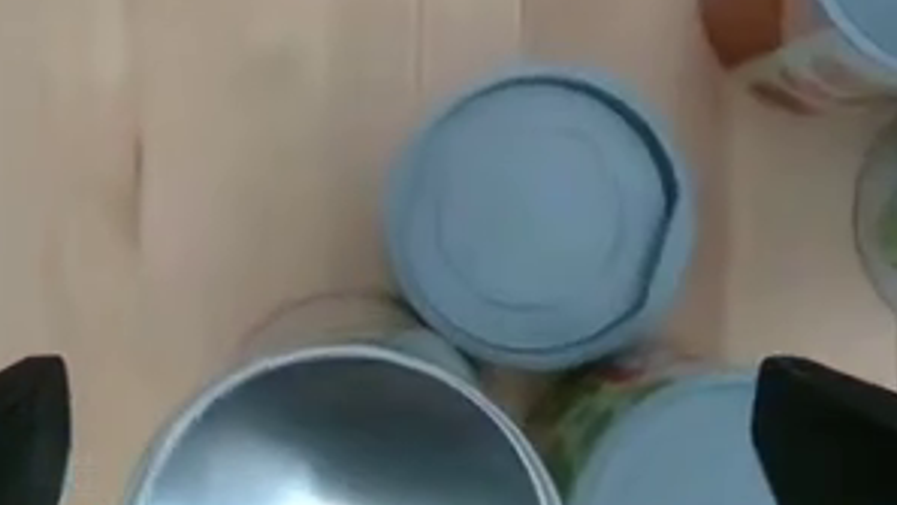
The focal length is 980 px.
Question: Can you estimate how wide the blue-grey lid at pixel (539, 219) actually is? Use centimeters. Return JSON.
Answer: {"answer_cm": 6.5}

Question: I'd like the distance from the camera to the blue-grey lid at pixel (539, 219). Use centimeters. Return JSON.
Answer: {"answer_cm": 21.2}

